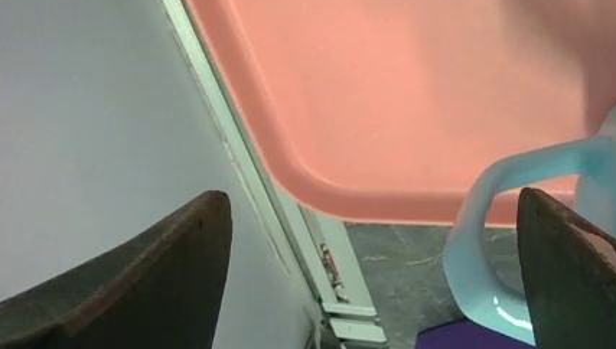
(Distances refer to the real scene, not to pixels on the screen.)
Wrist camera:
Q1. What's the spatial distance between the spot at [300, 75] and the spot at [202, 243]?
A1. Roughly 0.128 meters.

Q2. Which one is more distant from the lens: the spot at [430, 348] or the spot at [610, 198]?
A2. The spot at [430, 348].

Q3. Please report the distance between the lens and the spot at [93, 88].
A3. Roughly 0.273 meters.

Q4. What's the z-distance of the spot at [202, 243] from the camera?
A4. Roughly 0.128 meters.

Q5. Checking: how far is the spot at [300, 75] from my camera right now?
A5. Roughly 0.243 meters.

Q6. What's the distance from my viewpoint to the spot at [471, 335]?
A6. Roughly 0.322 meters.

Q7. What distance separates the spot at [134, 67] from the camera?
A7. Roughly 0.295 meters.

Q8. Can you estimate how far the spot at [134, 67] is from the spot at [610, 198]?
A8. Roughly 0.217 meters.

